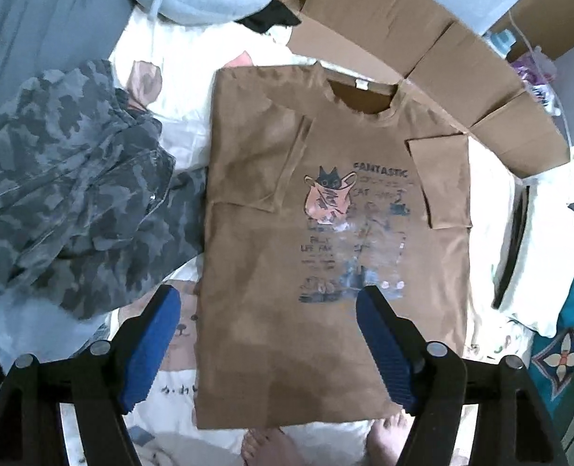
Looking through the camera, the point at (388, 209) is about 0.517 m away.
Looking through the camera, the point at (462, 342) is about 0.520 m away.
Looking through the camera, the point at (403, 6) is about 0.439 m away.
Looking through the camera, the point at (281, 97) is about 0.488 m away.
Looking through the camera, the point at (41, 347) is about 0.264 m away.
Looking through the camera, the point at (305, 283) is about 0.473 m away.
